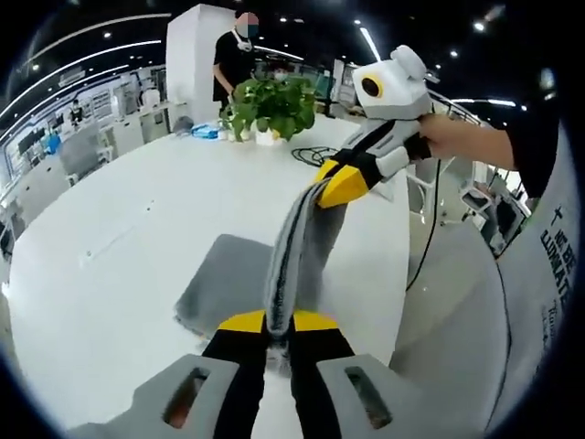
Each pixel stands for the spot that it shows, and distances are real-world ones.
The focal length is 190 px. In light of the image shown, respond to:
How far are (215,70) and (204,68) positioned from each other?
1.731 meters

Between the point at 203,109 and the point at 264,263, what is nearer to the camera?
the point at 264,263

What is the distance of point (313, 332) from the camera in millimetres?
78

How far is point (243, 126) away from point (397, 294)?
692 mm

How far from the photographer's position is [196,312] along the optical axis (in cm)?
24.1

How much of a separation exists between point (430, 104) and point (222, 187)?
0.488m

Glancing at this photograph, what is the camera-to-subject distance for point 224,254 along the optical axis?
32.9cm

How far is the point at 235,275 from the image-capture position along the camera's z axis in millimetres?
300

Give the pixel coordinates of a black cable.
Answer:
(316, 154)

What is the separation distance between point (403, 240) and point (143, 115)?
2902mm

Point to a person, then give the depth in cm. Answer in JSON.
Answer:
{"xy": [237, 59], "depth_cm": 113.0}

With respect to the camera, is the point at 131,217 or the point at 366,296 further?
the point at 131,217

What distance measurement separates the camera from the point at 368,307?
0.916 ft

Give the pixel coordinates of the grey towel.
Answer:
(291,251)

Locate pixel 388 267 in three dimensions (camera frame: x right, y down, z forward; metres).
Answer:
(0.208, 0.091, 0.348)

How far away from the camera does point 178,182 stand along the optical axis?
0.498 metres

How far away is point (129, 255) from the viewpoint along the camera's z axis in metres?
0.292

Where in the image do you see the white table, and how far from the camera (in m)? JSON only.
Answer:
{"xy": [119, 238], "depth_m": 0.317}

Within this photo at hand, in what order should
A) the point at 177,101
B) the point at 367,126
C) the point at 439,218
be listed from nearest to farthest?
the point at 367,126, the point at 439,218, the point at 177,101

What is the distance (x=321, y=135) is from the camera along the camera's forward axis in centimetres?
97.7

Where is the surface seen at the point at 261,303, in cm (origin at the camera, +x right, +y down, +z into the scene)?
(-3.5, 11.9, 26.7)
